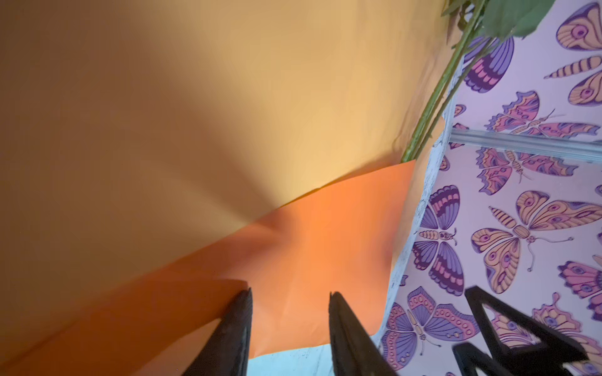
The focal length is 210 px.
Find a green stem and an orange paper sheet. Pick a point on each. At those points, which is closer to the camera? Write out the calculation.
Green stem: pixel (435, 98), depth ≈ 21.1 cm
Orange paper sheet: pixel (318, 247), depth ≈ 13.4 cm
Comparison: 13.4 < 21.1
Closer: orange paper sheet
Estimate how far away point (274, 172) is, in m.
0.087
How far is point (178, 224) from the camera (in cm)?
6.2
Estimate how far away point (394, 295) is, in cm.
62.7
